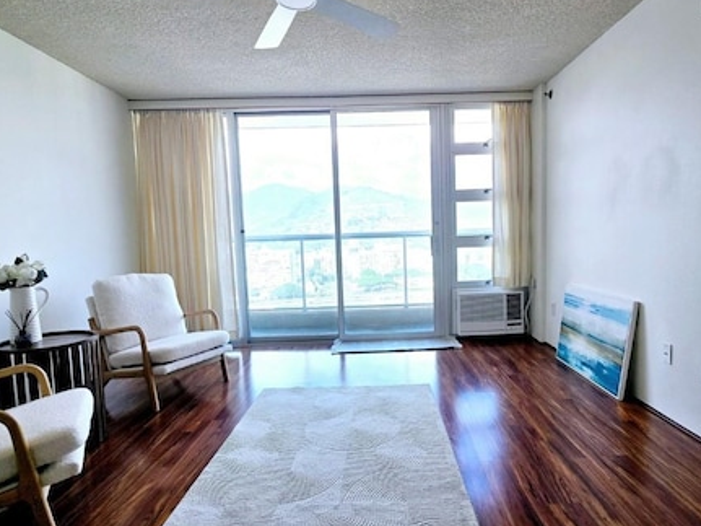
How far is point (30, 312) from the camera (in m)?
2.35
